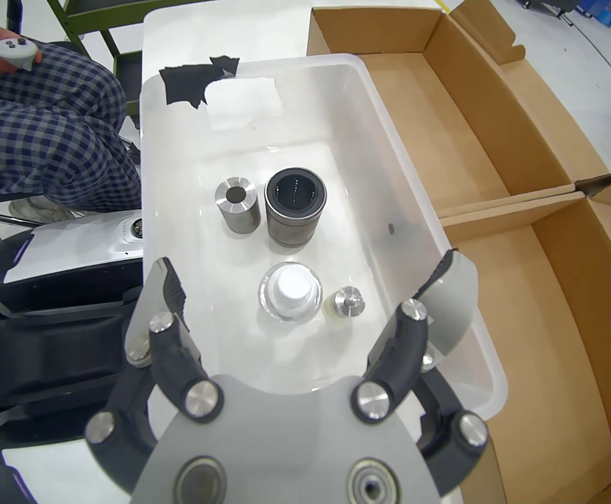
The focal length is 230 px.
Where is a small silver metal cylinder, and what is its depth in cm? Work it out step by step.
Position in the image: (236, 194)
Edge pixels: (231, 177), (245, 234)
Span in pixels = √((245 − 231)² + (234 − 177)²) = 59 px
Physical span ≈ 5.9 cm
Depth = focal length × physical span ÷ span in pixels = 230 × 5.9 ÷ 59 = 23.0 cm
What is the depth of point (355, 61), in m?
0.202
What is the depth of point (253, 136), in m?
0.264
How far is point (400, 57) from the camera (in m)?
0.357
